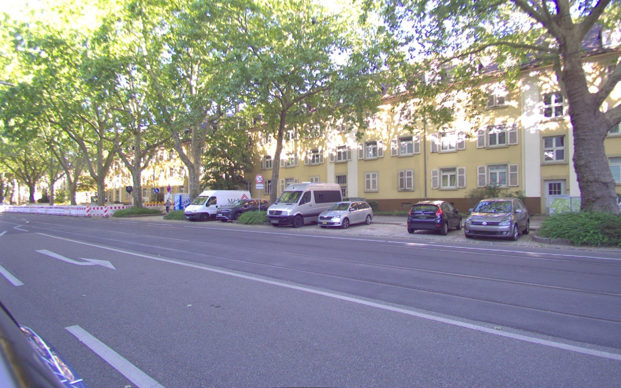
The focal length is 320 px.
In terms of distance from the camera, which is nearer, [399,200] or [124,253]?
[124,253]

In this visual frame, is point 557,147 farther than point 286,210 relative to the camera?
Yes

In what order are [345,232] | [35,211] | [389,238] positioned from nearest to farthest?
[389,238] < [345,232] < [35,211]

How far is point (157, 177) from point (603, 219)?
56.1 metres

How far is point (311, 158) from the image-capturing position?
35.2 m

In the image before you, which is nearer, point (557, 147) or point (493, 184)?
point (557, 147)

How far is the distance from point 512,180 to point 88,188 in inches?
2924

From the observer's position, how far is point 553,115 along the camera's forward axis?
2180cm

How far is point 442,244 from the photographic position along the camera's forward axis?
10423 millimetres

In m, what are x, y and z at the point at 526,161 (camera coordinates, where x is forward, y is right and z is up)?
(22.60, 15.45, 2.12)

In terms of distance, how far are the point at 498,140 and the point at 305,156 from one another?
18170 mm

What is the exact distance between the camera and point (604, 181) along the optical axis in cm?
1134

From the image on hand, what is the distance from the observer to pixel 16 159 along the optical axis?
191ft

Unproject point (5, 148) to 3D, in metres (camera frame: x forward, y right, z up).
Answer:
(58.96, -54.92, 7.81)

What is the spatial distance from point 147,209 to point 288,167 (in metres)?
19.5

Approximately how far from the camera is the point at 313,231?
16859 mm

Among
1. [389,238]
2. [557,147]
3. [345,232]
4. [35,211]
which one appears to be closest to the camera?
[389,238]

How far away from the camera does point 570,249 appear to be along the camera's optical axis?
9778 millimetres

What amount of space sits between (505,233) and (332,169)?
71.9ft

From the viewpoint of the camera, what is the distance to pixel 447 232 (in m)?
14.0

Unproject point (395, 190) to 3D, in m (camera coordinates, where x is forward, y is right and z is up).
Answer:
(28.73, 8.01, 0.24)

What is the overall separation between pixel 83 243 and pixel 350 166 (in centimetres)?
2374

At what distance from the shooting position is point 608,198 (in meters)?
11.3
